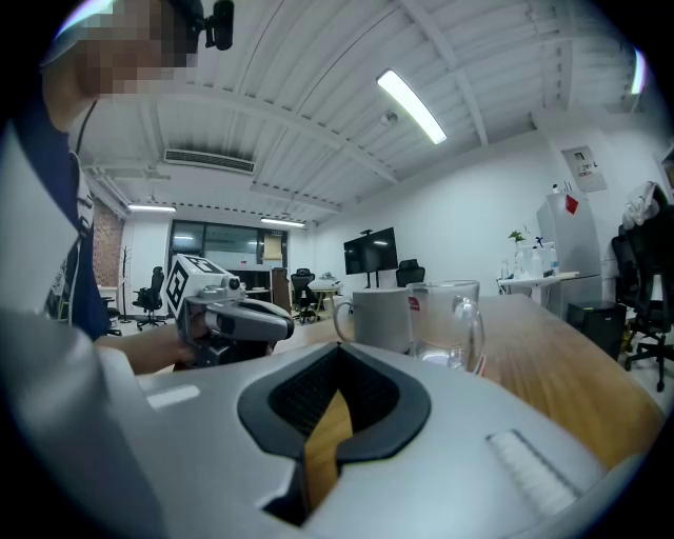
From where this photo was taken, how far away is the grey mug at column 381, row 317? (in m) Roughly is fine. It's 0.20m away.
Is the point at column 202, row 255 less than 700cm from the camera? yes
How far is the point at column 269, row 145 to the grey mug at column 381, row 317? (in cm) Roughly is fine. Approximately 301cm.
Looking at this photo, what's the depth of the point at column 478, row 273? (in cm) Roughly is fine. Depth: 188cm.
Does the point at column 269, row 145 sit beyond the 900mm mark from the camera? yes
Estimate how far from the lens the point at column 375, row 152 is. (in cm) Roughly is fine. I'd say 241cm.
